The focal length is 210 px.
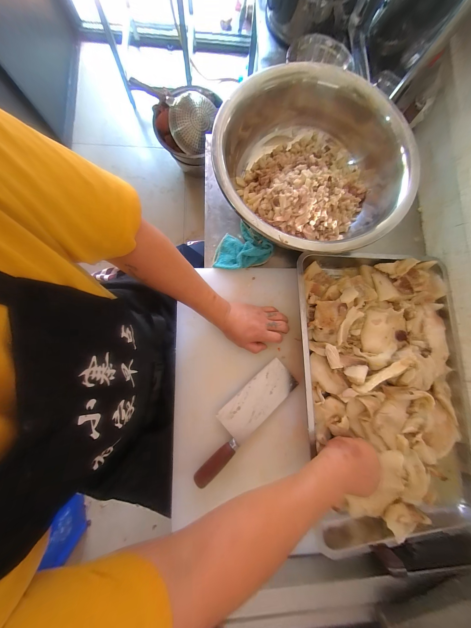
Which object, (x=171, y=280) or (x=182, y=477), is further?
(x=182, y=477)

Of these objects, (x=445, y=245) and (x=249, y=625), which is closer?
(x=249, y=625)

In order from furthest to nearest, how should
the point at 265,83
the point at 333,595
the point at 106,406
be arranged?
the point at 265,83 > the point at 333,595 > the point at 106,406

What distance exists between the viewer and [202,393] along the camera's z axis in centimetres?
45.6

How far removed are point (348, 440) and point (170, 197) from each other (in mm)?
1642

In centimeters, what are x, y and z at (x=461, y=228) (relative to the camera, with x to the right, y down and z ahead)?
(53.3, -20.3, 49.8)

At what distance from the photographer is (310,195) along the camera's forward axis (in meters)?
0.461

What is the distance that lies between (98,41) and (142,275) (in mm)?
1859

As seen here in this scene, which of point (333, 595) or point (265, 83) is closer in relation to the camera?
point (333, 595)

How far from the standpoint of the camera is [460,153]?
1.591 feet

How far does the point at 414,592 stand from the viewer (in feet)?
1.253

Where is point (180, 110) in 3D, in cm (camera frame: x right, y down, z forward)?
(-28.7, -105.7, 109.3)

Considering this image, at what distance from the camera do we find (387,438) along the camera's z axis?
0.415 meters

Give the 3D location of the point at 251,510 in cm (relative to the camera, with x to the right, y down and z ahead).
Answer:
(2.1, 26.8, 28.8)

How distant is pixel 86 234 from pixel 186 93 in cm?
134.8

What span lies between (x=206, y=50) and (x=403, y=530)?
8.414 ft

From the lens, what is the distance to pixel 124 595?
7.19 inches

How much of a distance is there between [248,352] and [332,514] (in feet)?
1.161

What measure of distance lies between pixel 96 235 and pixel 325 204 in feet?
1.543

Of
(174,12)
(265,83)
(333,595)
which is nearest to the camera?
(333,595)

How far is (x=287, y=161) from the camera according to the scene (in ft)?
1.716

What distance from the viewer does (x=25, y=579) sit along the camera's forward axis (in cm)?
16.6

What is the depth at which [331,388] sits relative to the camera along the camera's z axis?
44.5cm
